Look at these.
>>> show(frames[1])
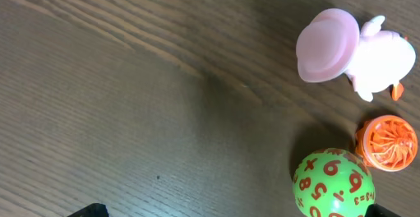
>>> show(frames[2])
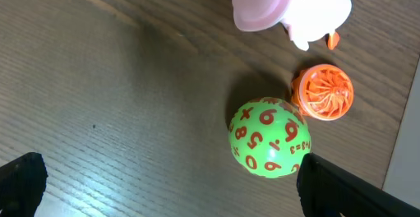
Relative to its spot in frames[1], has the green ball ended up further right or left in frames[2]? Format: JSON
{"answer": "left"}
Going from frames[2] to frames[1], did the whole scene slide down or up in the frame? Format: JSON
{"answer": "down"}
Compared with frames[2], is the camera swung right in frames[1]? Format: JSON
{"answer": "no"}
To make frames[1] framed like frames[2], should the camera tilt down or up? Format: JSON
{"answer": "down"}
